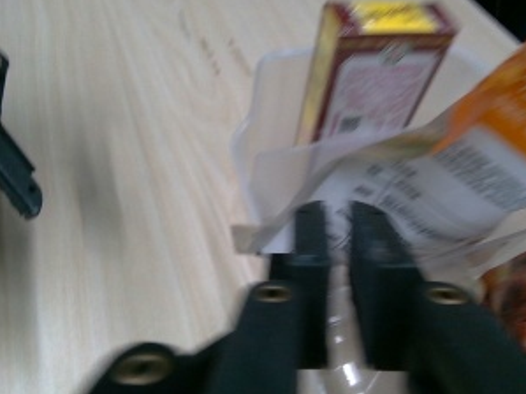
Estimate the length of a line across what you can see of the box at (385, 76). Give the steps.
Physical span ≈ 6.0 cm
Endpoints: (312, 63), (426, 84)
Apparent span = √((426 - 312)² + (84 - 63)²) = 116 px
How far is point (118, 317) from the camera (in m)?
0.200
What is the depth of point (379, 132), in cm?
21.5
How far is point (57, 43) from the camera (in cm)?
31.2
